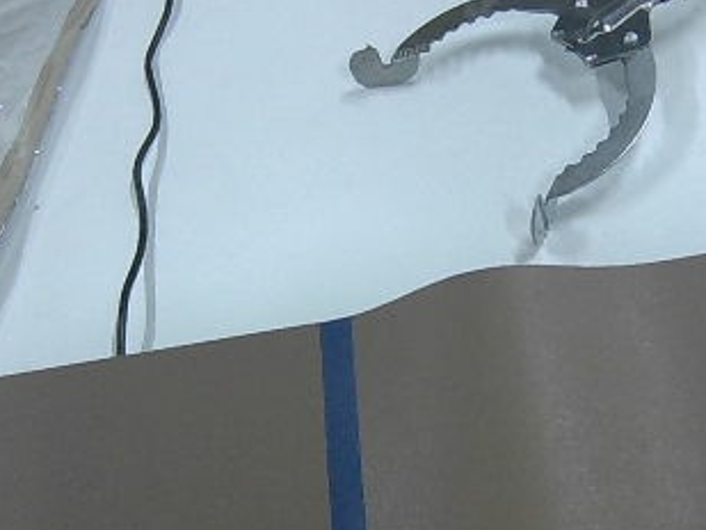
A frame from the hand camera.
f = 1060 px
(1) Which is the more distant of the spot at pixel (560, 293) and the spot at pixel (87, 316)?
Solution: spot at pixel (87, 316)
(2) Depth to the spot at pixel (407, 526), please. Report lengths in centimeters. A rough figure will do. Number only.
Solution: 28
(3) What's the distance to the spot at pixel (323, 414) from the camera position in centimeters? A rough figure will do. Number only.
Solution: 31
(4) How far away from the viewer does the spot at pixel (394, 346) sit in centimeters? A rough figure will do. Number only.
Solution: 32
